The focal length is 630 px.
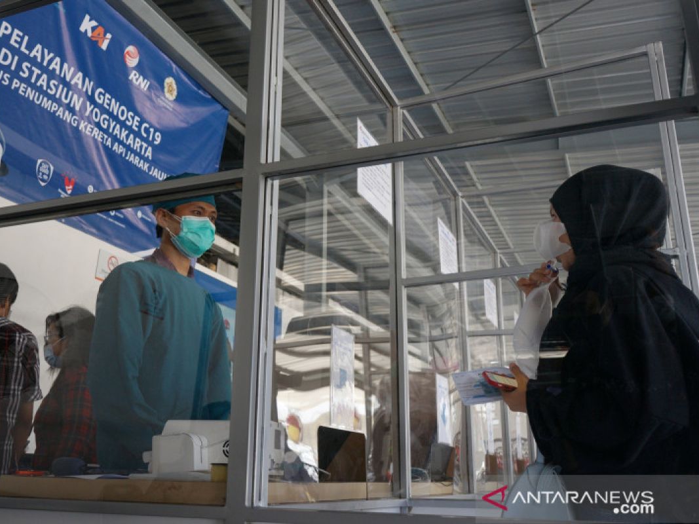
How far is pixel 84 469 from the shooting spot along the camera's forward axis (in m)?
1.46

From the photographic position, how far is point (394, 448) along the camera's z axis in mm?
2155

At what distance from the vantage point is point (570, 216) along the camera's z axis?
1.18 metres

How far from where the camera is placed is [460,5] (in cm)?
175

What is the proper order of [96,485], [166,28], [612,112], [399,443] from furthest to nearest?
[166,28]
[399,443]
[96,485]
[612,112]

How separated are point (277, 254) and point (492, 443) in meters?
0.62

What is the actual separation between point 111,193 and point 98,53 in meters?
1.64

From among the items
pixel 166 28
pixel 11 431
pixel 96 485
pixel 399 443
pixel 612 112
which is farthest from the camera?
pixel 166 28

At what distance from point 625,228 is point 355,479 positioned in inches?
43.4

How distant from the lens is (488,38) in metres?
1.94

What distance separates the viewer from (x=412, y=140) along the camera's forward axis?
1324mm

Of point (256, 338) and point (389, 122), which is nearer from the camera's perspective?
point (256, 338)

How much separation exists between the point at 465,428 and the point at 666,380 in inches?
29.1

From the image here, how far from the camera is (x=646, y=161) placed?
1175 mm

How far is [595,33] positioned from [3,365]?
1.91m

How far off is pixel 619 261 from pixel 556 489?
1.31ft

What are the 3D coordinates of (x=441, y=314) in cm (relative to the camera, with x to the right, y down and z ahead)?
(32, 18, 218)

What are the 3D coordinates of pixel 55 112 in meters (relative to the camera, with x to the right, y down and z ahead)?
(-1.22, -0.62, 2.63)

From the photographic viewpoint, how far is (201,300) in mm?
1472

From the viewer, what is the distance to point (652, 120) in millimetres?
1118

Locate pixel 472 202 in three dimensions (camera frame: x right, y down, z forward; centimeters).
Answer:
(34, -17, 174)

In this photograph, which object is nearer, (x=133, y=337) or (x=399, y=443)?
(x=133, y=337)

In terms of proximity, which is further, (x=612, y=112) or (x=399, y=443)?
(x=399, y=443)
